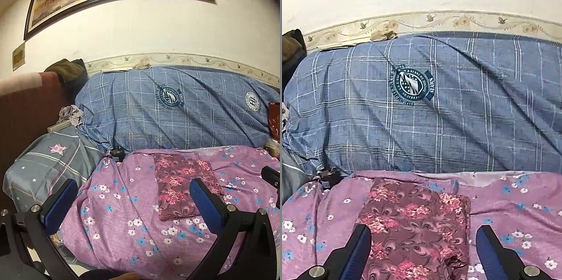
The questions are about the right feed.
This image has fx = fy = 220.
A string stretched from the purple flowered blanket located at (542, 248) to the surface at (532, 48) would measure 59.3 cm.
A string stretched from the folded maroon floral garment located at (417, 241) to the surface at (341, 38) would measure 92.2 cm.
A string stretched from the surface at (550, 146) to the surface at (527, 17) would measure 58.3 cm.
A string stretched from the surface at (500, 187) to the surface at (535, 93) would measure 28.8 cm.
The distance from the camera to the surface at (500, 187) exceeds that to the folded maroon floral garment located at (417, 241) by 20.5 cm.
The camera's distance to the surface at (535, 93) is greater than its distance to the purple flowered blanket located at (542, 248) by 21.0 cm.
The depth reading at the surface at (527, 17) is 75.0 cm.
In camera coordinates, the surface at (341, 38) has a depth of 88.9 cm.
